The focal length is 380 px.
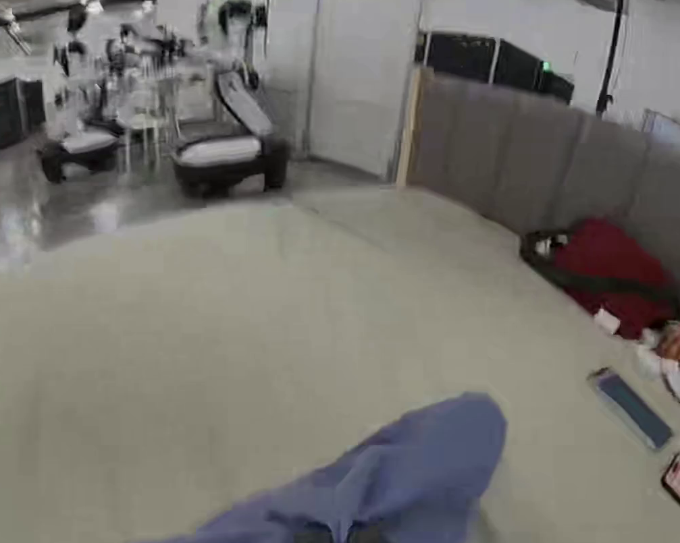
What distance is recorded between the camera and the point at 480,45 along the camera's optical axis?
11.370 ft

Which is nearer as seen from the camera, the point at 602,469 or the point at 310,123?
the point at 602,469

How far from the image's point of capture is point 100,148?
2.84 metres

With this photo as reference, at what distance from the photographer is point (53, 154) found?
2.56 meters

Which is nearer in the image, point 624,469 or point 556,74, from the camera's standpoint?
point 624,469

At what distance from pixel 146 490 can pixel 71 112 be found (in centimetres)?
356.4

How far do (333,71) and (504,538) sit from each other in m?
3.17

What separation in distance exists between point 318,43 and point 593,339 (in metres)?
3.12

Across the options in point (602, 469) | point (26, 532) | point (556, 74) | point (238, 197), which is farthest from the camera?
point (556, 74)

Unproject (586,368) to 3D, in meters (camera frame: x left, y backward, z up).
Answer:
(-0.350, -0.459, -0.120)

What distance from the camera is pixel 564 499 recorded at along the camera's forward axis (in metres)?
0.28

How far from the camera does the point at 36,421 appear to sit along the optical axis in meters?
0.29

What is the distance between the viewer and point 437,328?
19.73 inches

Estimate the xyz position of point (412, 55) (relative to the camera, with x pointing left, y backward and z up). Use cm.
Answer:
(-46.1, -230.4, 144.7)

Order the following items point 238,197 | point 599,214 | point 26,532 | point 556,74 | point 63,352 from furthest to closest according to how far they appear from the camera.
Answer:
point 556,74 > point 238,197 > point 599,214 > point 63,352 > point 26,532

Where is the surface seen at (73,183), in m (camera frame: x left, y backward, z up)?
(2.250, -2.797, 0.886)

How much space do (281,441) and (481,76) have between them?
422.1cm

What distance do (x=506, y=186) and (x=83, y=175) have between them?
3.30 metres

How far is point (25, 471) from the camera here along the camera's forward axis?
241 millimetres

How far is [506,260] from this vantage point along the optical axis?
737mm

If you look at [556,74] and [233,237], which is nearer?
[233,237]

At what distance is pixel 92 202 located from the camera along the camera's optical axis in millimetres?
2318

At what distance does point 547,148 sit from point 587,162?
0.314 ft
